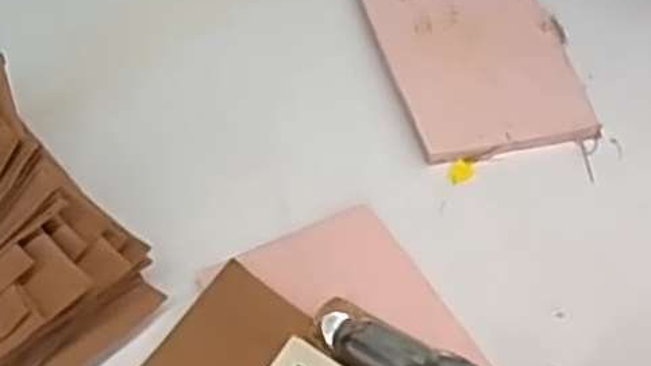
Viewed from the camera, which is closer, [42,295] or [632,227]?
[42,295]

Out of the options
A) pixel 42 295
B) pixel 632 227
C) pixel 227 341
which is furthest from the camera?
pixel 632 227

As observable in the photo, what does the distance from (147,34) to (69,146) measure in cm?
13.0

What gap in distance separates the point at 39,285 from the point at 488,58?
31.8 cm

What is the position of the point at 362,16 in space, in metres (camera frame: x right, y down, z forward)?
(0.025, -0.115, 0.610)

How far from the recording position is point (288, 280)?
46.1 centimetres

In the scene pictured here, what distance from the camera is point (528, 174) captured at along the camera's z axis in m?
0.514

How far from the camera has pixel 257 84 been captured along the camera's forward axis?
1.882ft

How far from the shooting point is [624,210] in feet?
1.639

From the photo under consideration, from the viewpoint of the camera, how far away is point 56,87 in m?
0.564

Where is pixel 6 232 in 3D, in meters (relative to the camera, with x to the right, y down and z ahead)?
(-0.146, 0.023, 0.398)

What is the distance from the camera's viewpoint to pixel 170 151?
530mm

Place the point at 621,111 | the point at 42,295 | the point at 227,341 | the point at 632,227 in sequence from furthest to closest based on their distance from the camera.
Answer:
1. the point at 621,111
2. the point at 632,227
3. the point at 227,341
4. the point at 42,295

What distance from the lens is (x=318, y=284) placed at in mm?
460

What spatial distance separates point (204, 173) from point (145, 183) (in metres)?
0.035

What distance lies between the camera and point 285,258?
47.1 centimetres

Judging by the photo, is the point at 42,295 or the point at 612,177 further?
the point at 612,177

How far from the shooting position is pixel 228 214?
0.505 metres

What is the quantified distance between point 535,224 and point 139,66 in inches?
10.93

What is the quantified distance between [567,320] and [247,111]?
0.231 metres

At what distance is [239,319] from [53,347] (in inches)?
3.63

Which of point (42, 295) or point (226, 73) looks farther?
point (226, 73)

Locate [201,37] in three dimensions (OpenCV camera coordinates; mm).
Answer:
(-87, -102, 614)
